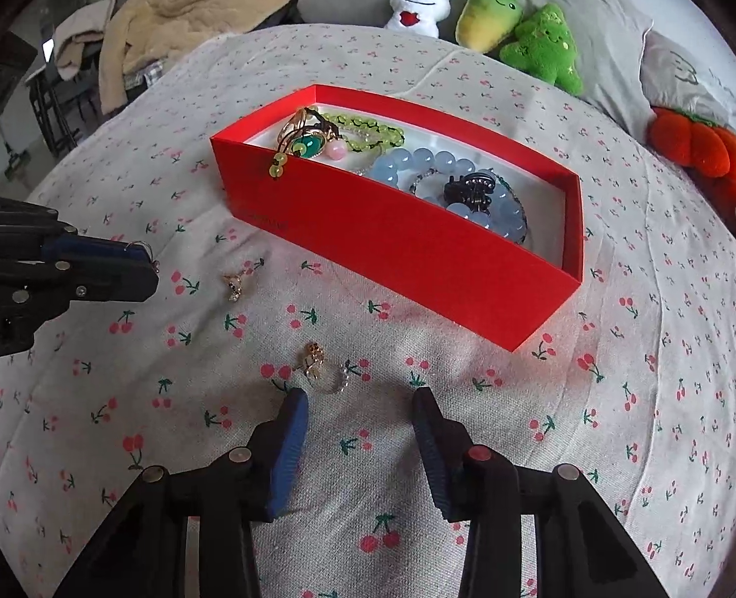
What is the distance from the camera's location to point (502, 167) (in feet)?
0.494

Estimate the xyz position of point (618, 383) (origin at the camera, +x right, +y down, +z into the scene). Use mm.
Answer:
(139, 44, 121)

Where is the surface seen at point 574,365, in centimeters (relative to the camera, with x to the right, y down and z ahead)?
(10.6, 3.2, 12.7)

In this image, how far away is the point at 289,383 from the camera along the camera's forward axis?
0.393 ft

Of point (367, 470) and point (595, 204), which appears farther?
point (595, 204)

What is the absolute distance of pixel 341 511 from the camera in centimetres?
9.1

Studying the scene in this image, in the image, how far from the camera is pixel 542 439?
10.5 cm

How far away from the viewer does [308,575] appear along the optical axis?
0.072m

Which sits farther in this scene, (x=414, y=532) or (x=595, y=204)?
(x=595, y=204)

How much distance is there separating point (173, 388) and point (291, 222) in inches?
3.89

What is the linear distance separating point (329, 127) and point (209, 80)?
15.59 inches

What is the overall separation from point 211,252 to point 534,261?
6.26 inches

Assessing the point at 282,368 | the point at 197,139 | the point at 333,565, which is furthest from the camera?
the point at 197,139

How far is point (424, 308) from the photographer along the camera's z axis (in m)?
0.143

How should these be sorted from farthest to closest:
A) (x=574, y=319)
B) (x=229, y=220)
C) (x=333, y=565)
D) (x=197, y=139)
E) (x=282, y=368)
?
(x=197, y=139)
(x=229, y=220)
(x=574, y=319)
(x=282, y=368)
(x=333, y=565)

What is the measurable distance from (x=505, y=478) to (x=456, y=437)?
23 mm

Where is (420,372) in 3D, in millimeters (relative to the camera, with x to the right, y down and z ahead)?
(22, 31, 125)

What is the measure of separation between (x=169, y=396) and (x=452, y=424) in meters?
0.117

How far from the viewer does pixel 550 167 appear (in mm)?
139

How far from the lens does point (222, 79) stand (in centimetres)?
32.9

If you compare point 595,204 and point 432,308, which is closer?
point 432,308

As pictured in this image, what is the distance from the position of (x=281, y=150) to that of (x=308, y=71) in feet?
1.032

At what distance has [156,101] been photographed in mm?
311
